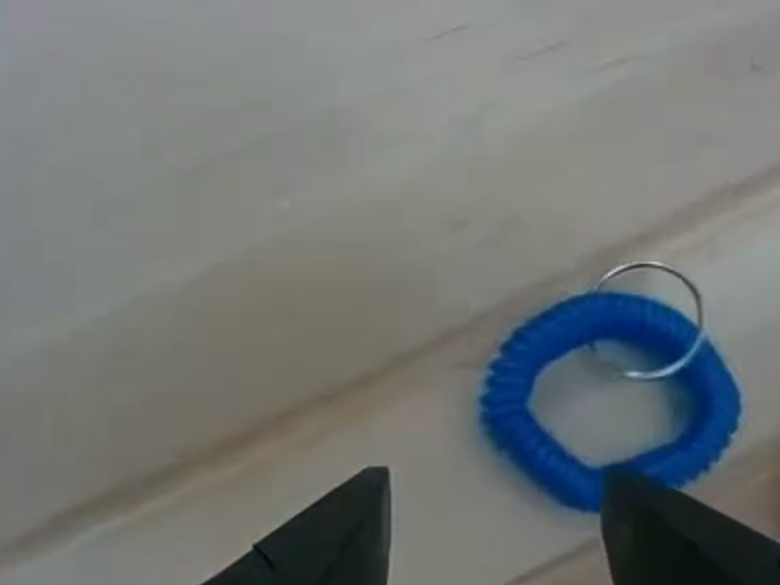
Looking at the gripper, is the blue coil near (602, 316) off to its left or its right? right
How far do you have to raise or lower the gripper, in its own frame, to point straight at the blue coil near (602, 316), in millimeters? 21 millimeters up
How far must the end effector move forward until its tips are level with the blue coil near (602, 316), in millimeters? 34 millimeters
